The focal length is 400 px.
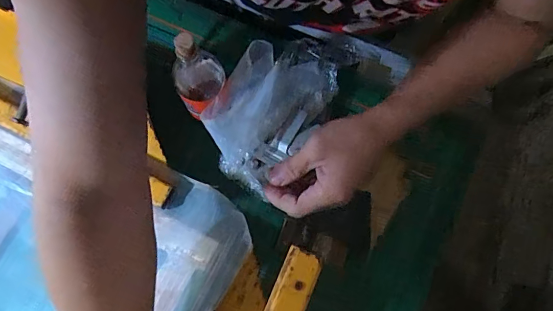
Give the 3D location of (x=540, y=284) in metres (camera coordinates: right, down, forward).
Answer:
(0.761, 0.371, 1.145)

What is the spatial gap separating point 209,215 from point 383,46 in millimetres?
381

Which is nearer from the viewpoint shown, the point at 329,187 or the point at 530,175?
the point at 329,187

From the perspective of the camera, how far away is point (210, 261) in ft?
1.591

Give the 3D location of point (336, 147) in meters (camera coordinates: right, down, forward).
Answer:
(0.054, -0.008, 0.357)

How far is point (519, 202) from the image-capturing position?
1349 millimetres

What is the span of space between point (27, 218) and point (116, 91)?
40.8cm

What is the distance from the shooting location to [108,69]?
0.267 m

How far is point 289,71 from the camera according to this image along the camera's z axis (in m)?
0.581

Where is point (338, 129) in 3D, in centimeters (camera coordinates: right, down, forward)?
(5.6, -2.4, 36.0)

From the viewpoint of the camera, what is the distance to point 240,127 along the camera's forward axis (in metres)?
0.548

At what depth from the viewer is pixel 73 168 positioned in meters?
0.278

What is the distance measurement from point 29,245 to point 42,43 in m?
0.416

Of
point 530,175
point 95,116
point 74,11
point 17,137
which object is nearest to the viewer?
point 74,11

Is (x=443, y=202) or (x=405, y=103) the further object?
(x=443, y=202)

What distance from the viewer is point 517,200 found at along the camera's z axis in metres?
1.359

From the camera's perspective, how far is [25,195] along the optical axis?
58.4 cm

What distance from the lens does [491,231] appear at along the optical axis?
1.425 meters

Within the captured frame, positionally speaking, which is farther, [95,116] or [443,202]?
[443,202]

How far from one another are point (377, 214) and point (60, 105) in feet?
1.396

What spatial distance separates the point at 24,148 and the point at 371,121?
44.3 cm

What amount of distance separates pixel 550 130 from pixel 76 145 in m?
1.447

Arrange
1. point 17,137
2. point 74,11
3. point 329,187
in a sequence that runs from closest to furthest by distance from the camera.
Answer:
point 74,11
point 329,187
point 17,137
